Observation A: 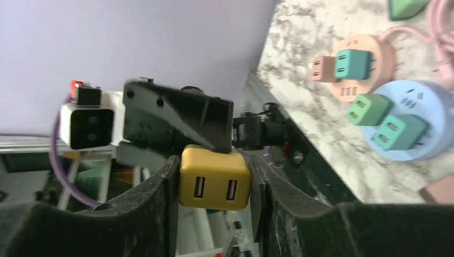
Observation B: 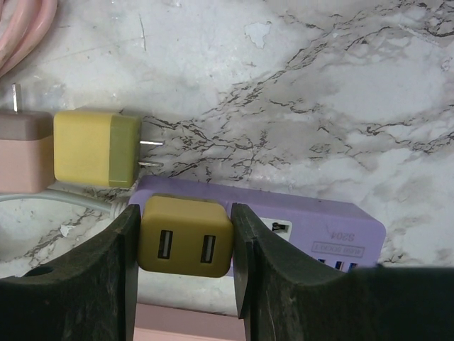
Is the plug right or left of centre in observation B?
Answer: left
